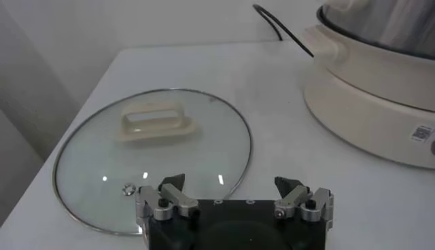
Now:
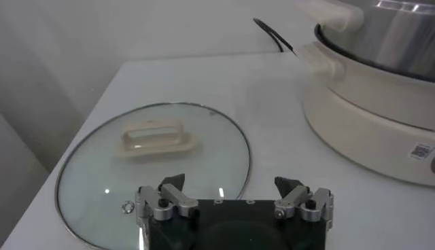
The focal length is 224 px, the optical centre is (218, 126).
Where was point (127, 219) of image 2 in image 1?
[127, 202]
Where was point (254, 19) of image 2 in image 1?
[254, 5]
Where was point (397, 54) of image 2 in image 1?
[403, 32]
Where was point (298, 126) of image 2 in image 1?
[298, 112]
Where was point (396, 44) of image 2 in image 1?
[402, 22]
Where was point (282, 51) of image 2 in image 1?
[281, 40]
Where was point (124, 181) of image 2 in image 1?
[123, 165]
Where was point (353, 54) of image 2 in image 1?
[356, 35]
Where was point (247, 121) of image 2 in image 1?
[247, 108]
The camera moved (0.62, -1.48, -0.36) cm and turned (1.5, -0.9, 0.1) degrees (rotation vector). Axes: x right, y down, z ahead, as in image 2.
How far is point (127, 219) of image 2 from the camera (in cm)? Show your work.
In image 1: (127, 202)
Lens distortion: small
Without the rotation = (127, 202) rotated by (-1.5, 0.9, -0.1) degrees = (130, 208)
Shift in y = 208 - 219 = -11 px
Pixels from centre = 208 - 126 = 82 px
Depth = (focal length * move down - pixels from centre * move ahead) / shift = (224 * (-1.48) - 82 * (-0.36)) / (-11) = (-331.52 - (-29.52)) / (-11) = -302 / (-11) = 27.5 cm
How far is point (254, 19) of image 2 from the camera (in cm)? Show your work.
In image 1: (254, 5)
Lens distortion: small
Without the rotation = (254, 5) rotated by (-1.5, 0.9, -0.1) degrees = (257, 12)
Shift in y = 12 - 19 = -7 px, too small to triangulate
Depth by eye ≈ 57.8 cm
